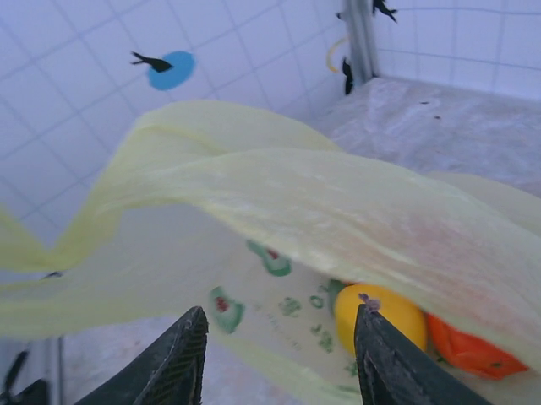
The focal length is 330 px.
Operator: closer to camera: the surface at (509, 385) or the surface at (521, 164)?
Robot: The surface at (509, 385).
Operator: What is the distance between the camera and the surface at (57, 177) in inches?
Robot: 20.3 inches.
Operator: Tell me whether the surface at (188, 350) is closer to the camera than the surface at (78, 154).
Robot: Yes.
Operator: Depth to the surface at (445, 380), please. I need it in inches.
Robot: 2.2 inches.
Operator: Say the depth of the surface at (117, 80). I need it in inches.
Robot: 19.8 inches.
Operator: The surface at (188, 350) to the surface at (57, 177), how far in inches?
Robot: 21.6 inches.
